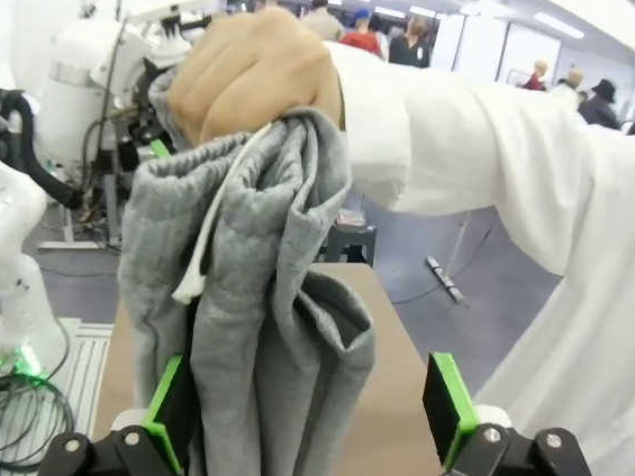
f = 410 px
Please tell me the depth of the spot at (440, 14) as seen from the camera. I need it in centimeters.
571.3 centimeters
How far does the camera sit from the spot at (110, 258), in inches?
88.9 inches
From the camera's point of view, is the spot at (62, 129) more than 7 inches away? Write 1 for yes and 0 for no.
1
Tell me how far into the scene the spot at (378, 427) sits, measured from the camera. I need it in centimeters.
60.6 centimeters
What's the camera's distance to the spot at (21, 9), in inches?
105.5 inches
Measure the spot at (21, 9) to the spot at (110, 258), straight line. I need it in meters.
2.827 meters
